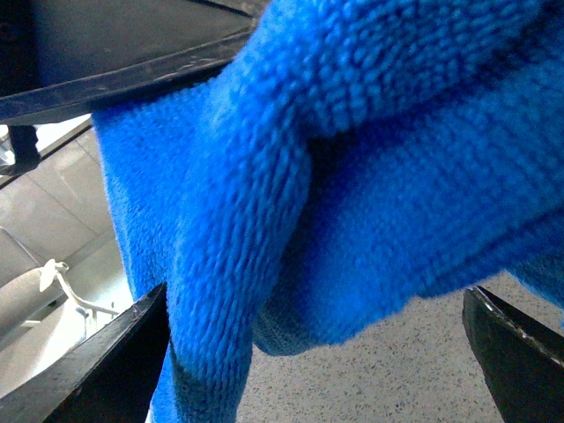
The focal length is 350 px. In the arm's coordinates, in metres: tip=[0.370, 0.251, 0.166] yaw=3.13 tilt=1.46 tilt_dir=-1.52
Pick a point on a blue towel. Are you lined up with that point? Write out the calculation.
Blue towel: pixel (368, 163)
Where the gripper would land if lowered straight down: below the image
Error right in the image: about 0.029 m
Error up in the image: about -0.012 m, after correcting for the viewing angle (in raw pixels, the point is above the landing spot)
Image right, in the arm's axes = (cos(yaw), sin(yaw)) = (cos(3.13), sin(3.13)) = (-1.000, 0.012)
Image up, in the arm's axes = (-sin(yaw), cos(yaw)) = (-0.012, -1.000)
Move = error right * image right + error up * image up = 0.029 * (-1.000, 0.012) + (-0.012) * (-0.012, -1.000) = (-0.029, 0.012) m
New position = tip + move = (0.370, 0.251) + (-0.029, 0.012) = (0.341, 0.263) m
Length of the move = sqrt((-0.029)^2 + 0.012^2) = 0.031 m
Lined up (within 0.02 m)? 0.031 >= 0.02, so no
